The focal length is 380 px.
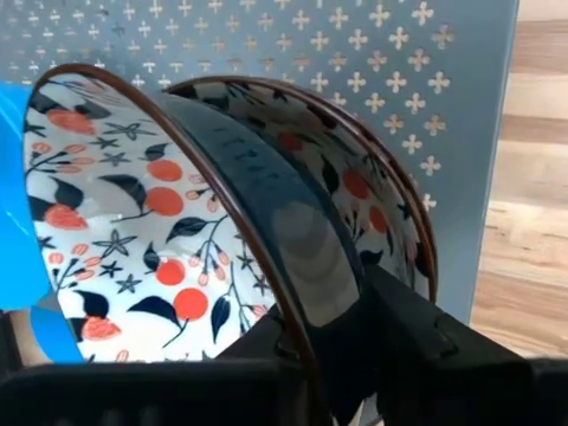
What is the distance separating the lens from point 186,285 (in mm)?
153

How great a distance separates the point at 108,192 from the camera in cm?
14.6

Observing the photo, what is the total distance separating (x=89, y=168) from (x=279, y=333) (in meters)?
0.106

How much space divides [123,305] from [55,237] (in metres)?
0.035

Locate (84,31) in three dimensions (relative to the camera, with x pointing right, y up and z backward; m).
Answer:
(-0.105, 0.096, -0.210)

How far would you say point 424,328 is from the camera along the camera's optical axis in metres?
0.066

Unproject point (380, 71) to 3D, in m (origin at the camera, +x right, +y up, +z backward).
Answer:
(0.038, 0.056, -0.150)

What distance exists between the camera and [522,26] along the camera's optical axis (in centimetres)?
23.2

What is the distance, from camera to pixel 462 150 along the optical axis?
0.478ft

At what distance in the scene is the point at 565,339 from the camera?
0.277 meters

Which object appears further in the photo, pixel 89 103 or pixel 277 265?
pixel 89 103

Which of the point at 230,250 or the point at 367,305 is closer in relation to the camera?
the point at 367,305

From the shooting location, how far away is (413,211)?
0.363 ft

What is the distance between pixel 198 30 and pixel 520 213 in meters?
0.241

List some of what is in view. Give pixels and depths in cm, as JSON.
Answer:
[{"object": "held floral bowl", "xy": [127, 225], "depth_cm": 15.1}]

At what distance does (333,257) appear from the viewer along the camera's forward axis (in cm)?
8.2

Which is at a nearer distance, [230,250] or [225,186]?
[225,186]

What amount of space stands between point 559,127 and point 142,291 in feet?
0.872
